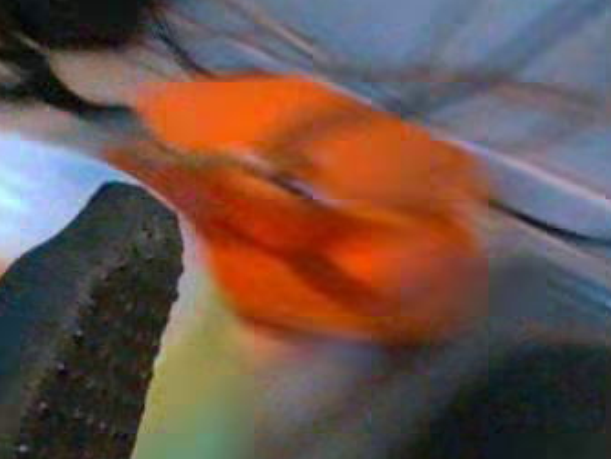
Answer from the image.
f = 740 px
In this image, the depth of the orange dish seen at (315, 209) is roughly 346mm.
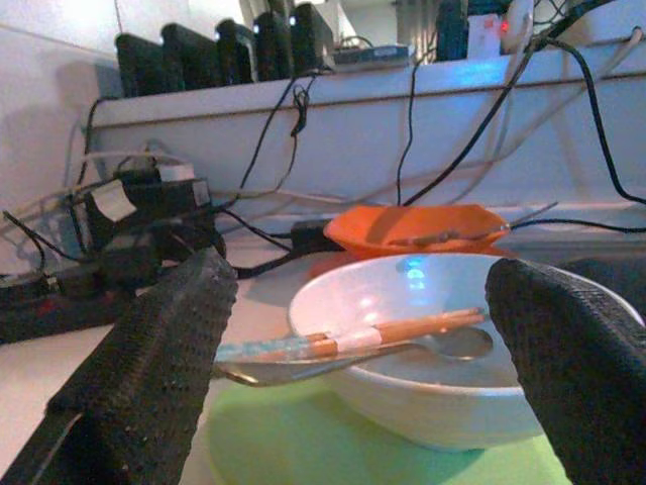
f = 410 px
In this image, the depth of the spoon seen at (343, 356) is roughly 157mm.
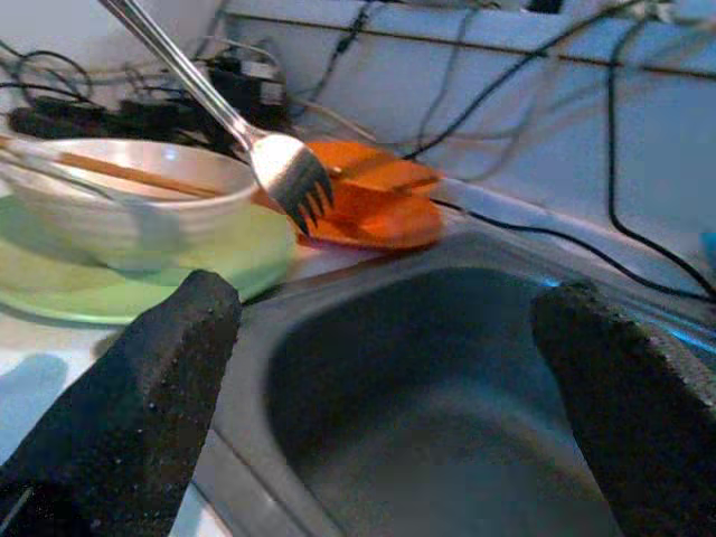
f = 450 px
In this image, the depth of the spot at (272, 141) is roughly 179mm.
